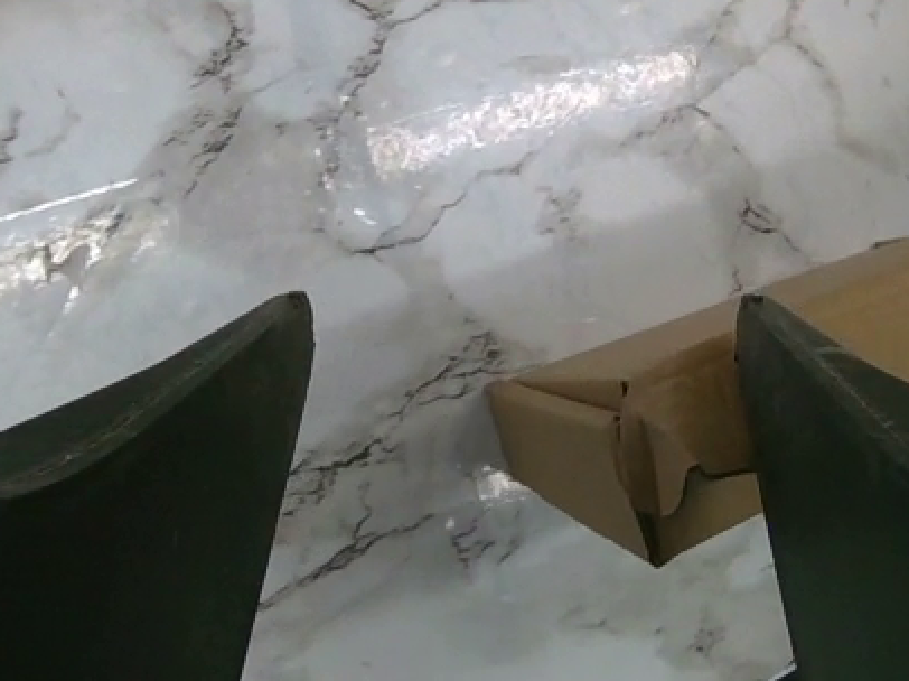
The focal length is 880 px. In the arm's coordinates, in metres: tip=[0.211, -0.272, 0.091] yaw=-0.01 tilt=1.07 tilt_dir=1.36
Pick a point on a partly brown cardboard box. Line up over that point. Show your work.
Partly brown cardboard box: at (625, 433)
Going straight down, the gripper lands at: (428, 332)
Error right in the picture ~ 0.017 m
Error up in the picture ~ -0.019 m
Picture right, in the arm's axes = (cos(yaw), sin(yaw)) = (cos(-0.01), sin(-0.01)) = (1.000, -0.010)
Picture up, in the arm's axes = (-sin(yaw), cos(yaw)) = (0.010, 1.000)
Move = error right * picture right + error up * picture up = 0.017 * (1.000, -0.010) + (-0.019) * (0.010, 1.000) = (0.017, -0.019) m
New position = tip + move = (0.211, -0.272) + (0.017, -0.019) = (0.228, -0.291) m
Distance to move = sqrt(0.017**2 + (-0.019)**2) = 0.025 m
Already lined up (within 0.02 m)? 0.025 >= 0.02, so no
